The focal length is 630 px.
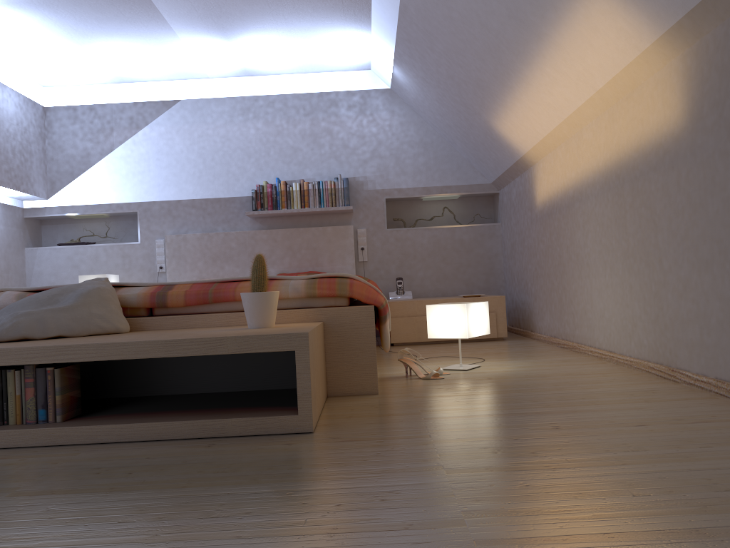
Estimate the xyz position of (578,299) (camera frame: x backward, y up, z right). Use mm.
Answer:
(-3641, -146, 1230)

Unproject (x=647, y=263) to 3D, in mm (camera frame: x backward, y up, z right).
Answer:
(-2719, 44, 1216)

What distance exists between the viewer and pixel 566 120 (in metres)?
3.51

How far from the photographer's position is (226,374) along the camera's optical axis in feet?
8.10

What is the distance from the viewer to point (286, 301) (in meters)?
2.70

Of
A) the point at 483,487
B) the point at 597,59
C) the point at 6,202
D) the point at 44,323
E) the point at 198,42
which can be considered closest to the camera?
the point at 483,487

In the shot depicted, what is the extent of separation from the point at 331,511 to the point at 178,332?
124cm

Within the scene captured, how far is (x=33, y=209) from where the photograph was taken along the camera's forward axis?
5.63 m

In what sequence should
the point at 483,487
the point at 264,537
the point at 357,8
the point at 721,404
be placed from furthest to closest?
the point at 357,8 → the point at 721,404 → the point at 483,487 → the point at 264,537

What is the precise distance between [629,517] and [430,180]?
4676 mm

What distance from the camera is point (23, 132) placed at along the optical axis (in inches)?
208

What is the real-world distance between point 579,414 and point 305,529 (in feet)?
3.75

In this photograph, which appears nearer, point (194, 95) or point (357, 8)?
point (357, 8)

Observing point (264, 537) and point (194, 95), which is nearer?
point (264, 537)

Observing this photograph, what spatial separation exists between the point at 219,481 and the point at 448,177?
4497 millimetres

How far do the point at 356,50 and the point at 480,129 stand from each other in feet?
4.22

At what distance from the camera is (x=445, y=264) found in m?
5.60

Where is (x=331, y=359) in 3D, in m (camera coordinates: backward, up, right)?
(-2.56, -0.35, -0.13)

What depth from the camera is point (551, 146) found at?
3.95m

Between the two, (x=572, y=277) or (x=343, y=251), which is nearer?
(x=572, y=277)

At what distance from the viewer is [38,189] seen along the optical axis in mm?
5468

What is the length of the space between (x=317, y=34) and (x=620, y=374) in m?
3.39

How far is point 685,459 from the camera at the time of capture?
1.44m
